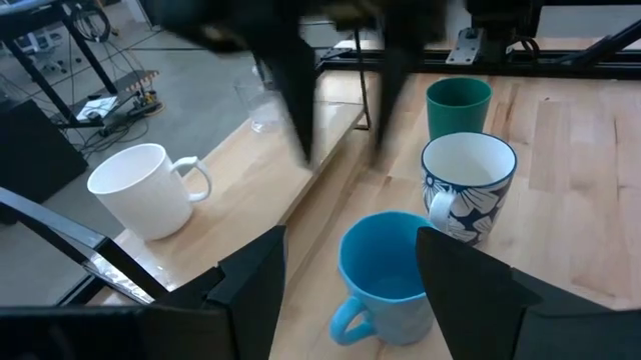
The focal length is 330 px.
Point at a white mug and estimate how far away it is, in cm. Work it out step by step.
Location: (156, 201)
Edges: (120, 151), (187, 218)
Size in pixels = sqrt((187 - 120)^2 + (218 - 151)^2) = 95 px
Real size: about 11.2 cm
Depth = focal length * real size / size in pixels = 330 * 11.2 / 95 = 38.9 cm
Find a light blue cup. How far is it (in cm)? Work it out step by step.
Location: (377, 254)
Edges: (379, 213), (381, 339)
Size in pixels = sqrt((381 - 379)^2 + (339 - 213)^2) = 126 px
Real size: about 11.2 cm
Depth = focal length * real size / size in pixels = 330 * 11.2 / 126 = 29.3 cm
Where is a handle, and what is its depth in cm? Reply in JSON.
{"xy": [346, 336], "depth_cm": 25.5}
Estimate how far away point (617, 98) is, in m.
0.49
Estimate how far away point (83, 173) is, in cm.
232.6
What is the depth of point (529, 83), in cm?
57.1
